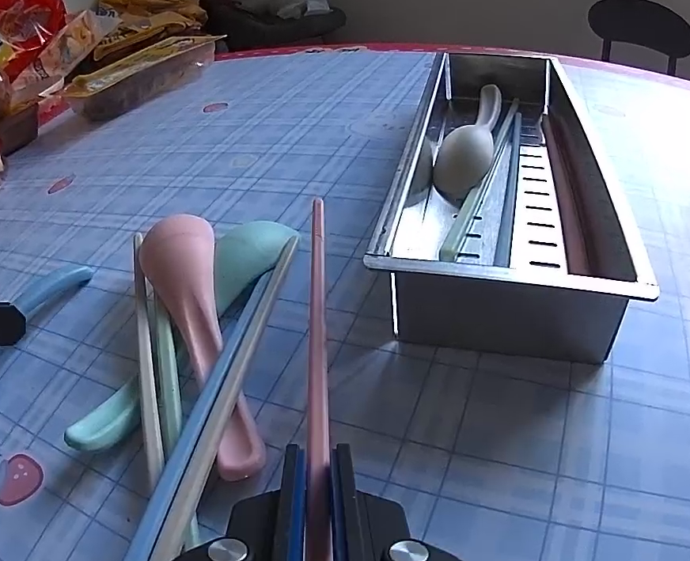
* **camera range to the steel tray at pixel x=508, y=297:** 6in.
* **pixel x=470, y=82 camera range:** 14in.
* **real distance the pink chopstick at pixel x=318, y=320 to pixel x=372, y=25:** 49in.
